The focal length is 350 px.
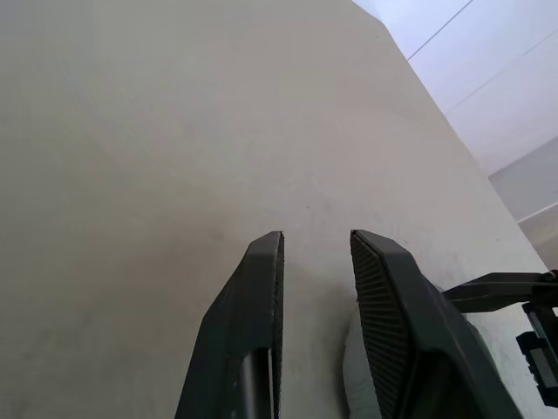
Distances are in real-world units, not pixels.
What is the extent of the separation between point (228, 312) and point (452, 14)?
0.903 m

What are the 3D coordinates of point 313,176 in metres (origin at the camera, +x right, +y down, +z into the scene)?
(0.023, -0.024, 0.230)

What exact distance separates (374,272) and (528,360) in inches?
7.97

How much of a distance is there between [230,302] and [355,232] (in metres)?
0.044

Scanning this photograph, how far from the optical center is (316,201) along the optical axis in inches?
8.46

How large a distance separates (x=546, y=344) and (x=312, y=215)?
156 mm

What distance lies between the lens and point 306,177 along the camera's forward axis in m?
0.223

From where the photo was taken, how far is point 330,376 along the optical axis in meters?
0.149

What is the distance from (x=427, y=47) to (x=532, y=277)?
0.757 metres

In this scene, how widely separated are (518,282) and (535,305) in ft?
0.089

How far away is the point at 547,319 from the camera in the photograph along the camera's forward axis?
200mm

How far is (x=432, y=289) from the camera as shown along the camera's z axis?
6.8cm

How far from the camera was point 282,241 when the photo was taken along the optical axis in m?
0.098

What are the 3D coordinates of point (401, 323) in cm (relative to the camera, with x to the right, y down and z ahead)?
(2.2, 2.0, 6.2)

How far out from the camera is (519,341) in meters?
0.215

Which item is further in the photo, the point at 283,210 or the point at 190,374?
the point at 283,210

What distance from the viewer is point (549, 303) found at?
211 mm

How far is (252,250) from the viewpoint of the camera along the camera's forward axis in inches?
3.26

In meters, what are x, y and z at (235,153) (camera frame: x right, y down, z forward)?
(-0.025, -0.033, 0.193)
